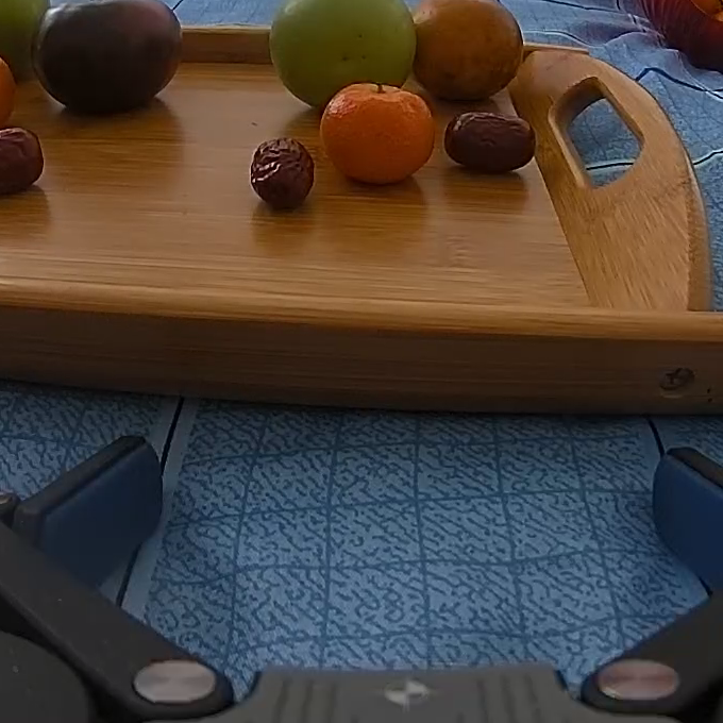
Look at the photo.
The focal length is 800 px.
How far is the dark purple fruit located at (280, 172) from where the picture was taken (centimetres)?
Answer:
Depth: 23.3 centimetres.
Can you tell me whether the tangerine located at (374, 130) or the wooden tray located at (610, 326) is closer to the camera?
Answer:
That would be the wooden tray.
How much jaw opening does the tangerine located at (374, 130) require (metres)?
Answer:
About 0.037 metres.
